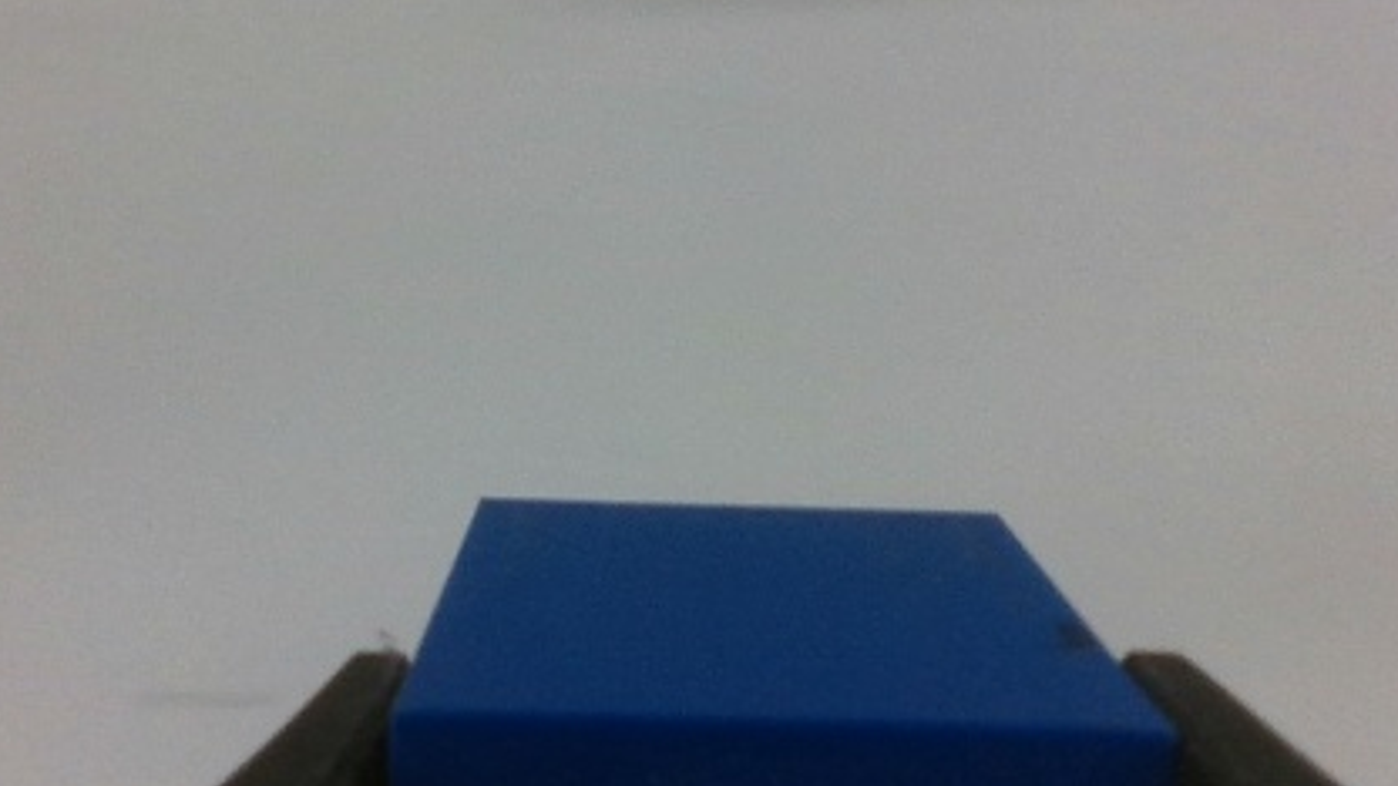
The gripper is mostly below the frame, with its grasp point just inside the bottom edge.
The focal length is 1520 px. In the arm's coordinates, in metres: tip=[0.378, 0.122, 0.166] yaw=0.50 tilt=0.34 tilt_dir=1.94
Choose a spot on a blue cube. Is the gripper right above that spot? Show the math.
Blue cube: pixel (784, 750)
Where the gripper would land: (754, 781)
Error right in the image ≈ 0.002 m
Error up in the image ≈ 0.002 m
Image right, in the arm's axes = (cos(yaw), sin(yaw)) = (cos(0.50), sin(0.50)) = (0.878, 0.479)
Image up, in the arm's axes = (-sin(yaw), cos(yaw)) = (-0.479, 0.878)
Move = error right × image right + error up × image up = 0.002 × (0.878, 0.479) + 0.002 × (-0.479, 0.878) = (0.001, 0.003) m
New position = tip + move = (0.378, 0.122) + (0.001, 0.003) = (0.379, 0.125) m
Length of the move = √(0.001² + 0.003²) = 0.003 m
Lined up (within 0.02 m)? 0.003 < 0.02, so yes
